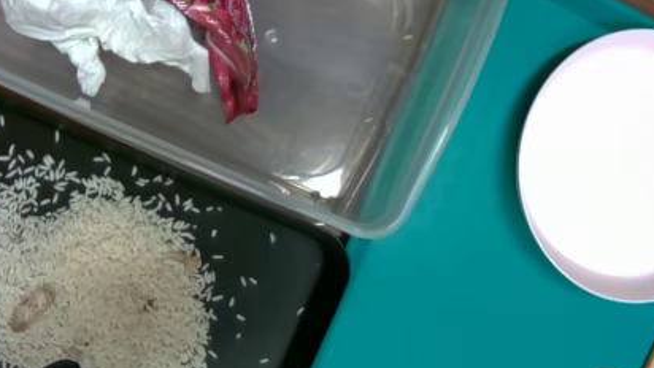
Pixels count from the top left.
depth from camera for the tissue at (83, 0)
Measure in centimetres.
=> 27.7 cm
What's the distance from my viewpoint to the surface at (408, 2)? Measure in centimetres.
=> 34.3 cm
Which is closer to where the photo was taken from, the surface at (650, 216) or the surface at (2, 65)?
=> The surface at (2, 65)
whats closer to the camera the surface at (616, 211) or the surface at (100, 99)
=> The surface at (100, 99)
